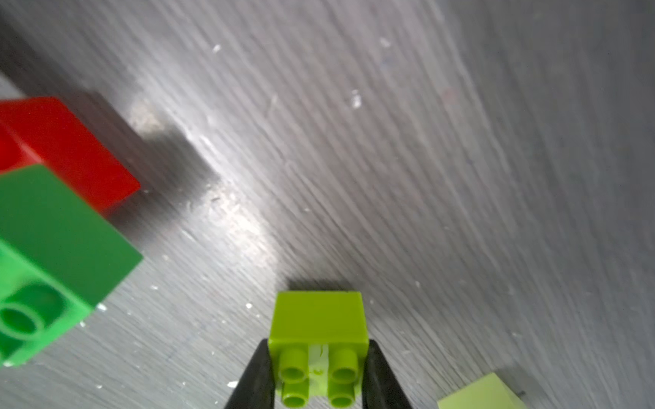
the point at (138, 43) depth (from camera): 69 millimeters.
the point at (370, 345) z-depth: 88 millimeters.
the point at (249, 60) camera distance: 71 millimeters.
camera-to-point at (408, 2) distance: 66 millimeters.
